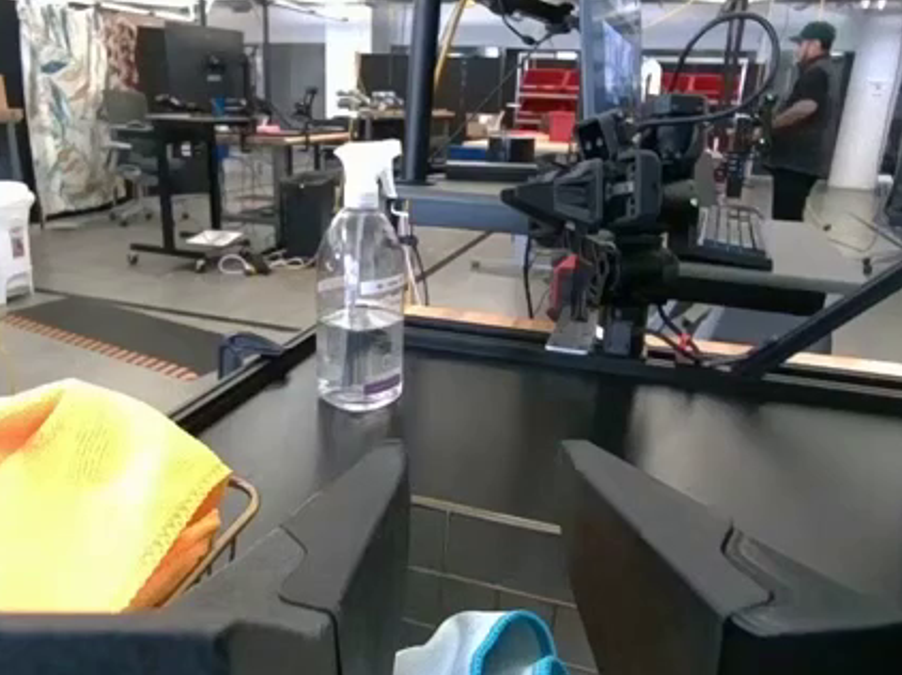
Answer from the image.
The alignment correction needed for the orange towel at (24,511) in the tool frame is 13.7 cm to the left and 6.7 cm down.
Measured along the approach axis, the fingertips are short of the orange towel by 9.0 cm.
